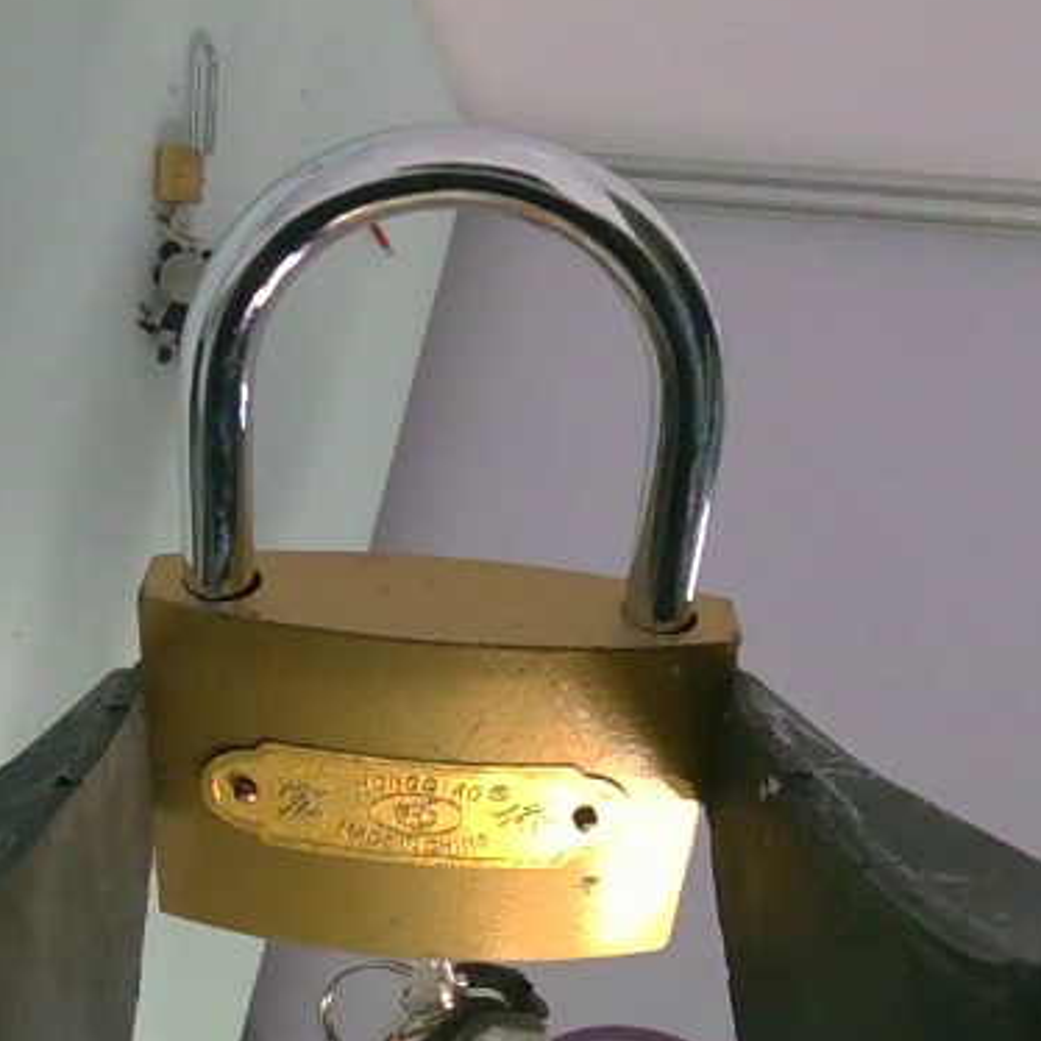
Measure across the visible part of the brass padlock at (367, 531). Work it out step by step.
Physical span ≈ 5.6 cm
Endpoints: (188, 501), (692, 587)
Span in pixels = √((692 - 188)² + (587 - 501)²) = 511 px
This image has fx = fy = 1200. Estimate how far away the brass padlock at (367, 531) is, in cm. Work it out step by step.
Distance = focal length · physical span / span in pixels = 1200 · 5.6 / 511 = 13.2 cm
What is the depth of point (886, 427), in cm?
88.7
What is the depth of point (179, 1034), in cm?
74.8
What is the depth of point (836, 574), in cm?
86.7
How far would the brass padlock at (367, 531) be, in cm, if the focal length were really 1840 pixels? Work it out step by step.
Distance = focal length · physical span / span in pixels = 1840 · 5.6 / 511 = 20.2 cm
